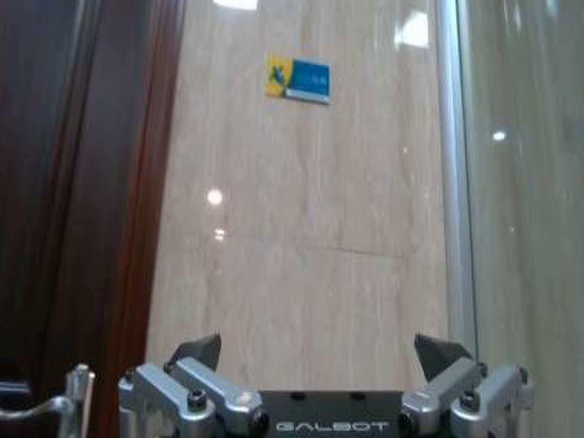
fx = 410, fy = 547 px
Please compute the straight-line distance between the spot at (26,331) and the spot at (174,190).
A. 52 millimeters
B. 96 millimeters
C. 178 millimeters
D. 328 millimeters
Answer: D.
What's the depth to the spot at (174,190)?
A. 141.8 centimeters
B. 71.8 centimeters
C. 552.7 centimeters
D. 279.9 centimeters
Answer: B.
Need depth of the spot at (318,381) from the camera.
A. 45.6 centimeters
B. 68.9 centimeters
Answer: B.
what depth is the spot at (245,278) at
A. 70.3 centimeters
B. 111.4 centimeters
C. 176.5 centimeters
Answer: A.
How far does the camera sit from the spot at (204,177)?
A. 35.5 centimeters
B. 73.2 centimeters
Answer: B.
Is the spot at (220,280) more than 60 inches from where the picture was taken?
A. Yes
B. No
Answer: B.
